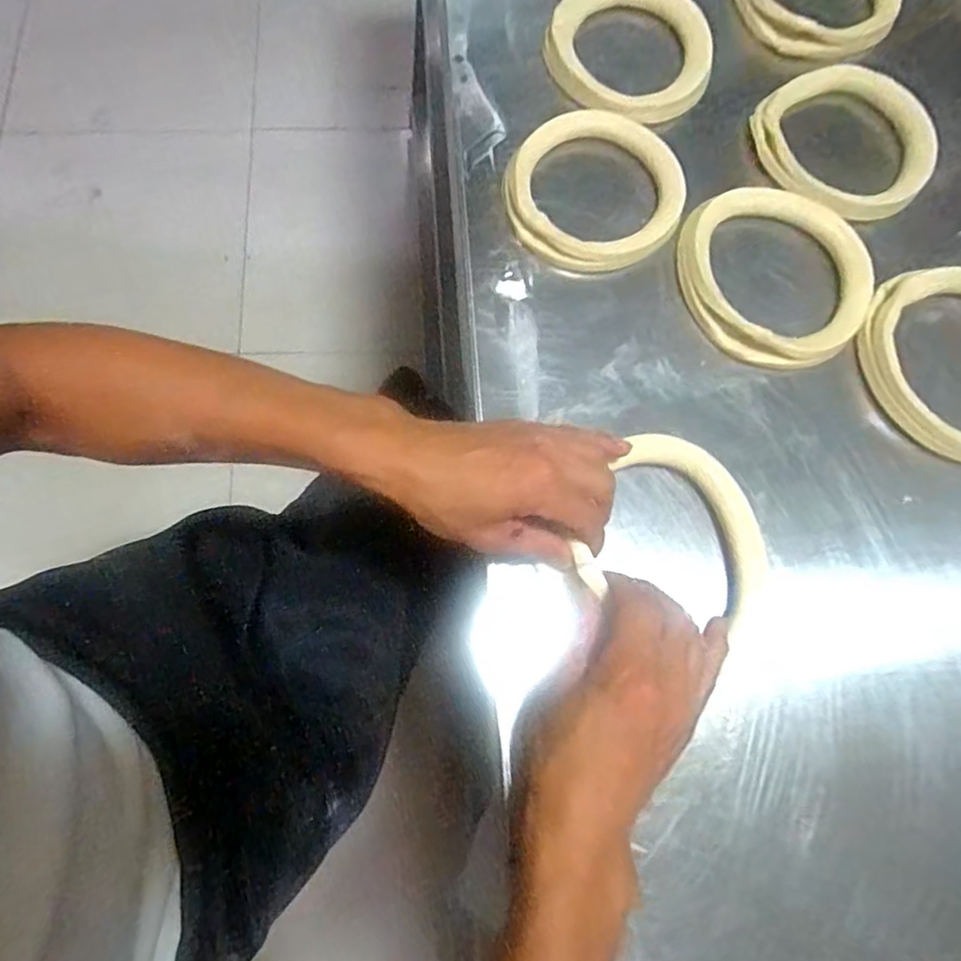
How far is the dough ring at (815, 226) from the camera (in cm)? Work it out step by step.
Endpoints: (677, 277), (874, 277)
Real size ≈ 14.3 cm
Size in pixels = 874 − 677 = 197 px
Focal length ≈ 630 px
Distance from the camera = focal length × real size / size in pixels = 630 × 14.3 / 197 = 45.7 cm
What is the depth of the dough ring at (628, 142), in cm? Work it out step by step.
Endpoints: (503, 192), (686, 192)
Real size ≈ 13.9 cm
Size in pixels = 686 − 503 = 183 px
Distance from the camera = focal length × real size / size in pixels = 630 × 13.9 / 183 = 47.9 cm
